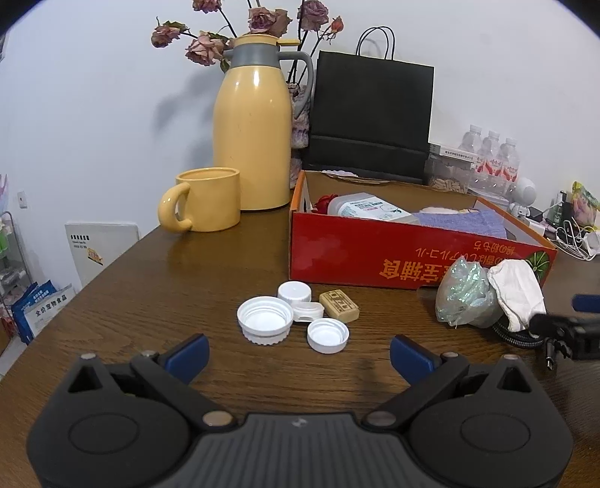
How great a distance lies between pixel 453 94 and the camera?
0.526 m

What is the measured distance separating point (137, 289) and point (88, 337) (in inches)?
3.03

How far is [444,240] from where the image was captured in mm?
234

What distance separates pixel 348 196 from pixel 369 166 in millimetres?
302

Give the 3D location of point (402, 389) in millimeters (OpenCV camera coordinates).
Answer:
(67, 78, 163)

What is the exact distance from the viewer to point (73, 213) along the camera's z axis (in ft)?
2.618

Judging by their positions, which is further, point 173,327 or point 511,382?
point 173,327

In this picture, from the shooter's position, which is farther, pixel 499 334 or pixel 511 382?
pixel 499 334

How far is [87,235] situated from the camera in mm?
827

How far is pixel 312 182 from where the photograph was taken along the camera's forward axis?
1.416ft

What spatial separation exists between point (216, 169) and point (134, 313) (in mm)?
277

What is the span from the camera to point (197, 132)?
64.6cm

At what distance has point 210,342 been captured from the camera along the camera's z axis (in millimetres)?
193

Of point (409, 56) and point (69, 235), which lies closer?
point (409, 56)

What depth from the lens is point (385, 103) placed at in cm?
48.3

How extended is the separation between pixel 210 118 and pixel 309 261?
1.940 feet

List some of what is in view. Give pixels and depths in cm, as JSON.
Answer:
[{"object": "red cardboard box", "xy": [375, 258], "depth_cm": 24.9}, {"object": "yellow mug", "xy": [210, 198], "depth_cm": 34.7}, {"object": "folded purple cloth", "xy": [465, 222], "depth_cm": 32.2}, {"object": "tall yellow thermos jug", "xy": [253, 127], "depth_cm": 38.6}, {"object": "small tan block", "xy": [339, 306], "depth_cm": 22.1}, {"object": "dark wooden table", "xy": [157, 285], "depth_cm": 25.3}]

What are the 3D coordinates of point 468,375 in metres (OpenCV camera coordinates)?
(0.060, 0.037, 0.082)
